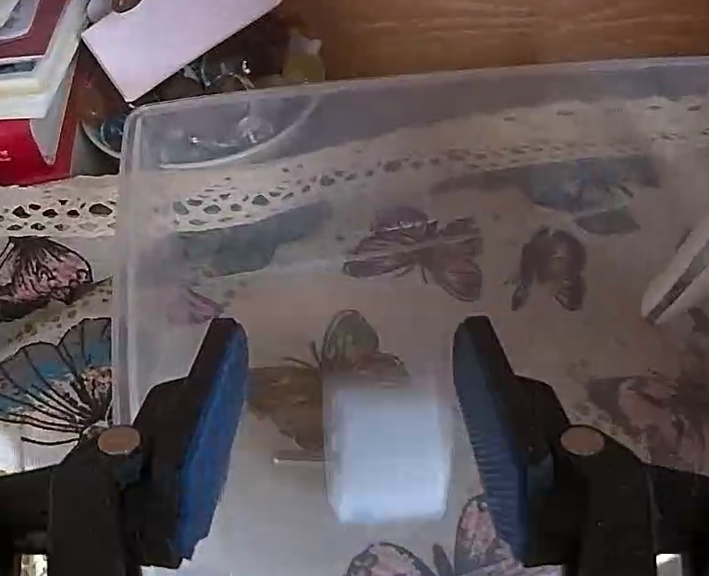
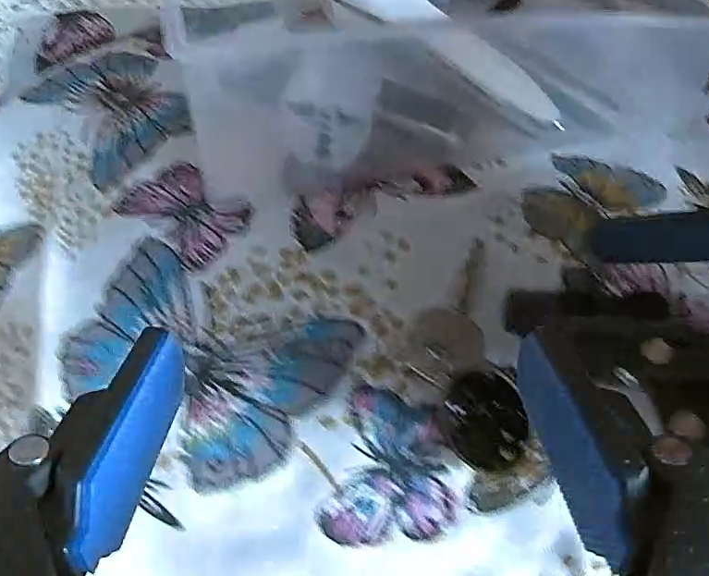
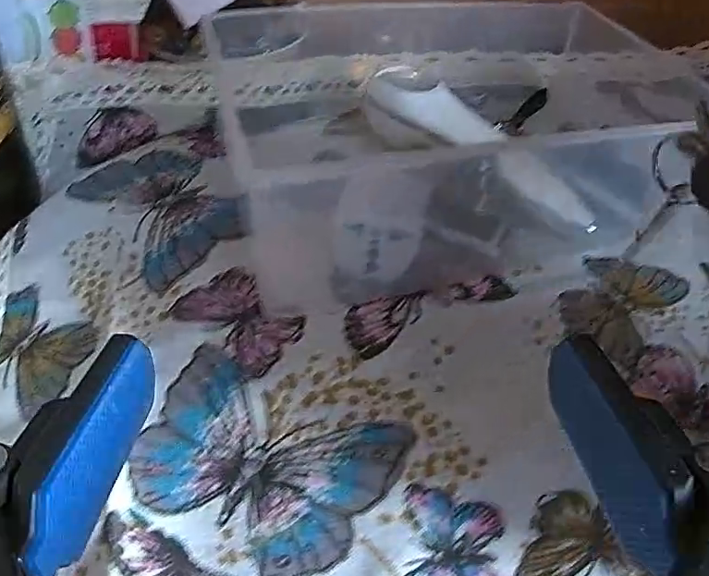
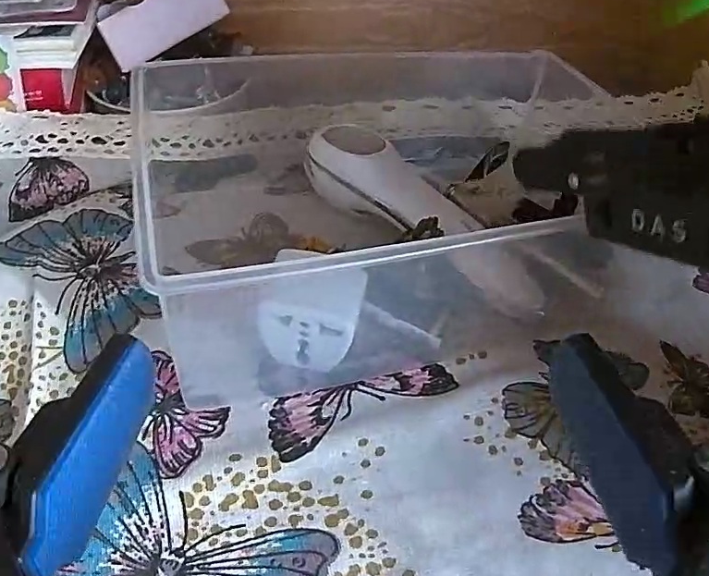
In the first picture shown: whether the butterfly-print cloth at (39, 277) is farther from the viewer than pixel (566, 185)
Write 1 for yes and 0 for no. 0
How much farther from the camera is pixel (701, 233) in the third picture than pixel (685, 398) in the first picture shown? 9.1cm
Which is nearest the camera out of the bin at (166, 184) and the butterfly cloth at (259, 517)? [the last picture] the butterfly cloth
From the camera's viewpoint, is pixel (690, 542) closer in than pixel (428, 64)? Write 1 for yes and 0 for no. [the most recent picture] 1
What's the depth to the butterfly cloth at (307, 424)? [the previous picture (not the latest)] about 19.5cm
